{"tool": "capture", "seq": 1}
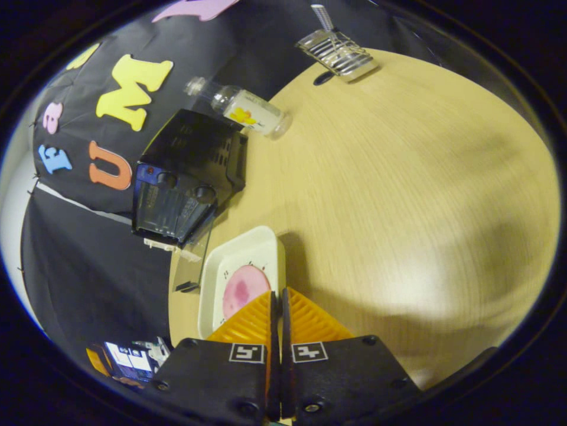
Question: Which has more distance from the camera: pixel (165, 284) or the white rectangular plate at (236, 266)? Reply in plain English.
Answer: I think pixel (165, 284).

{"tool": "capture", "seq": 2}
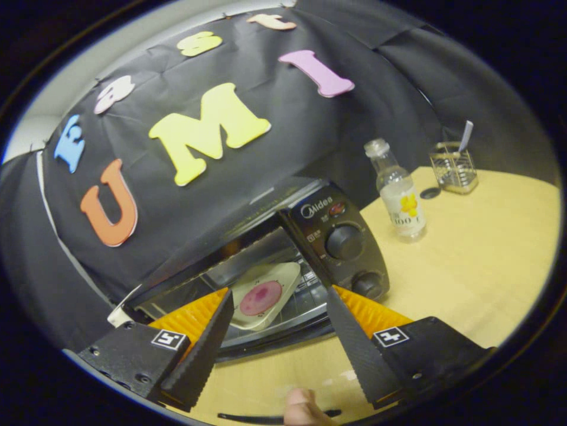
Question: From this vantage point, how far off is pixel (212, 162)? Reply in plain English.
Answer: Its depth is about 54.1 cm.

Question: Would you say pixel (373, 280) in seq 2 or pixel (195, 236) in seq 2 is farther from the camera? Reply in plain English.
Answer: That's pixel (195, 236) in seq 2.

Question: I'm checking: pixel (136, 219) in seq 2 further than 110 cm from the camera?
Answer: no

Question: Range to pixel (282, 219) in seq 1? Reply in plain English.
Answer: About 22.6 cm.

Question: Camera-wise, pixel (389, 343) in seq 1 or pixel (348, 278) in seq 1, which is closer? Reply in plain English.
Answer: Pretty sure it's pixel (389, 343) in seq 1.

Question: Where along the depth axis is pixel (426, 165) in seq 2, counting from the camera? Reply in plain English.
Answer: Around 58.6 cm.

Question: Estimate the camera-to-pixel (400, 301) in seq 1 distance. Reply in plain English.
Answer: Estimated at 9.6 cm.

